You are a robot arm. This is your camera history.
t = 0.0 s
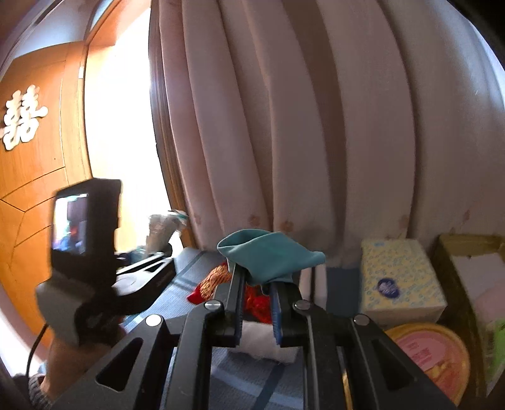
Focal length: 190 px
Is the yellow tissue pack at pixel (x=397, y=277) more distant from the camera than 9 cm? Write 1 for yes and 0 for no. 1
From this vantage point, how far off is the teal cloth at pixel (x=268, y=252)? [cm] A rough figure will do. About 11 cm
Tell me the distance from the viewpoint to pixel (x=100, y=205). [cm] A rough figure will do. About 9 cm
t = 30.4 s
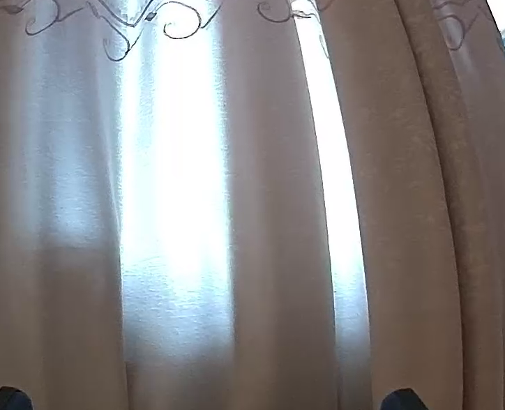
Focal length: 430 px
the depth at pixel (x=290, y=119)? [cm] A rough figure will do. About 38 cm
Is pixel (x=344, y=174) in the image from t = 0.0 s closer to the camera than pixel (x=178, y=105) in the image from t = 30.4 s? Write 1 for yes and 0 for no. 1
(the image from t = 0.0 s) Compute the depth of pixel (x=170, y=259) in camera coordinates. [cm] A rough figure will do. About 14 cm
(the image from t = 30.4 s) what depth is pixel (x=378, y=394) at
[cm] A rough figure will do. About 30 cm
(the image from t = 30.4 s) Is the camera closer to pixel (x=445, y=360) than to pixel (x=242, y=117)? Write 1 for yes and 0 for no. 1
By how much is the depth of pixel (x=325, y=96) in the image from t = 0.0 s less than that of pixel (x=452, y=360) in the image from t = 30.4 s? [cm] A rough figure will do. 7 cm
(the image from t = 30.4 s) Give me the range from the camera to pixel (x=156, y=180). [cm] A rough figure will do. About 37 cm
